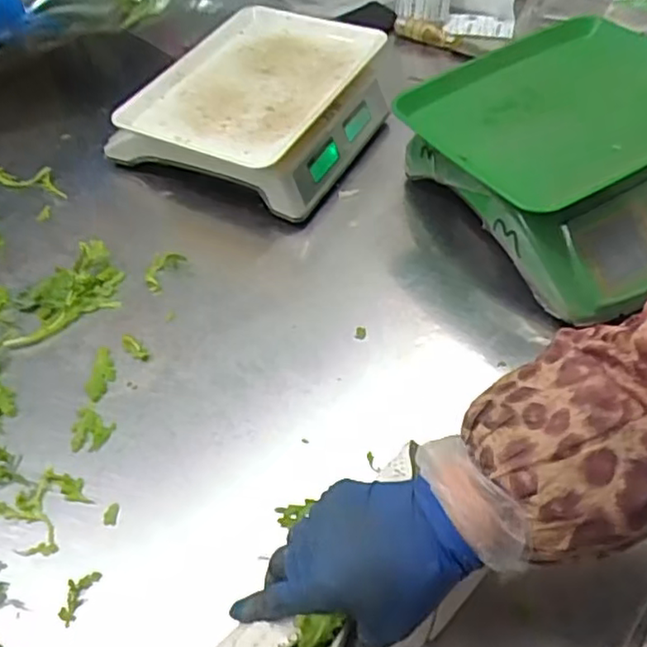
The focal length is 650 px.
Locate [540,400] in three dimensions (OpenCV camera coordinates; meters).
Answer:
(0.117, 0.041, 0.348)

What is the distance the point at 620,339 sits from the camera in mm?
361

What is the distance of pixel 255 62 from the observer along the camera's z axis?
2.444 feet

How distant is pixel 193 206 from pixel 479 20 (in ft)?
1.71

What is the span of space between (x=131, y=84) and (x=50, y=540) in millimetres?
796

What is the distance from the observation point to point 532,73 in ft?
2.20

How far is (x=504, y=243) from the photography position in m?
0.61

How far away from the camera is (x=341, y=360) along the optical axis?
588 millimetres

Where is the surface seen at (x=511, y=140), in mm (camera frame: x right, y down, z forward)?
(181, -176, 621)

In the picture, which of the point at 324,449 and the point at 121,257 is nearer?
the point at 324,449

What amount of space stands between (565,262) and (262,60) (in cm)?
41.7

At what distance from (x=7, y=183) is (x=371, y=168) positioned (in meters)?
0.43

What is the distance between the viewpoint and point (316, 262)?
2.226ft

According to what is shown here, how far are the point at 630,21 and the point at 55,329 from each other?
761 mm

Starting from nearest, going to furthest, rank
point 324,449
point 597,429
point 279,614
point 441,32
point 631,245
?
1. point 597,429
2. point 279,614
3. point 324,449
4. point 631,245
5. point 441,32

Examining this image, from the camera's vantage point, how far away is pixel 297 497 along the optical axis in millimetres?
508

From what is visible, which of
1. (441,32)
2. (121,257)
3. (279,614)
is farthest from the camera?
(441,32)

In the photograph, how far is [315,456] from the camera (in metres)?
0.53

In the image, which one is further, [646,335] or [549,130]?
[549,130]

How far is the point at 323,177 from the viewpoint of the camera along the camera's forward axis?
712 millimetres

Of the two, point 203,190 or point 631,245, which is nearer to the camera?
point 631,245

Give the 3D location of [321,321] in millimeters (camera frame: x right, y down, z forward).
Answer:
(-2, -2, 617)

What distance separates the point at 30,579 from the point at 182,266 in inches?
12.59
